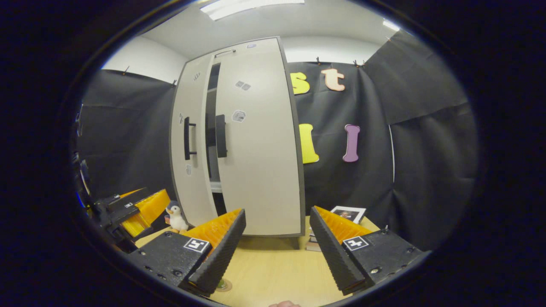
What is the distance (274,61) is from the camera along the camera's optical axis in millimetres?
380

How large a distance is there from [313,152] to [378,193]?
0.653 meters

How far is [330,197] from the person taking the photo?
863 millimetres

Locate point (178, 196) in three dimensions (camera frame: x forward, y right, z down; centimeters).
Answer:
(47.3, -42.3, 19.9)

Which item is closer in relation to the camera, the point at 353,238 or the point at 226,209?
the point at 353,238

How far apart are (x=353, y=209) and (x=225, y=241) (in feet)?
2.301

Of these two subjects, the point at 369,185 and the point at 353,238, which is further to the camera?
the point at 369,185

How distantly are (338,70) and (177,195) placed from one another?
4.651ft

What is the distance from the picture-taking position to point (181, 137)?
1.382 feet

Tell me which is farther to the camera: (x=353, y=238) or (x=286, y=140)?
(x=286, y=140)

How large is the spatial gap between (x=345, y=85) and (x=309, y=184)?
0.891 m

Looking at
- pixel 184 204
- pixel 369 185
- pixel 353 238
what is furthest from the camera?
pixel 369 185

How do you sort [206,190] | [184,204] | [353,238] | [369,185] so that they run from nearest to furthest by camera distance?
[353,238]
[206,190]
[184,204]
[369,185]

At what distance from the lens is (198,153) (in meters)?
0.368

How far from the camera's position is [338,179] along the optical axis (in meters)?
0.847

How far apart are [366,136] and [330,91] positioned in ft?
1.474

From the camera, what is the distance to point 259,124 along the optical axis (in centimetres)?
38.8

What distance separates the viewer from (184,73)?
1.404 ft

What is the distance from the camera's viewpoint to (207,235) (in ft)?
0.276

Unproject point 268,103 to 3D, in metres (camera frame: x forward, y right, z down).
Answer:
(0.384, -0.018, -0.181)

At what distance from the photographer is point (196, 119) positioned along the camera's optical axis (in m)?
0.371

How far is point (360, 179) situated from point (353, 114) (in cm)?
52.6

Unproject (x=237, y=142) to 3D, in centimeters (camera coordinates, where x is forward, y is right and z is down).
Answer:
(39.8, -10.9, -4.9)
